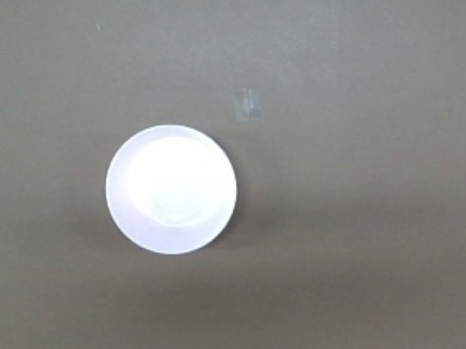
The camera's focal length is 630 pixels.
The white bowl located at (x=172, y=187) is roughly 121 mm across.
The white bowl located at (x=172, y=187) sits 606 mm from the camera.
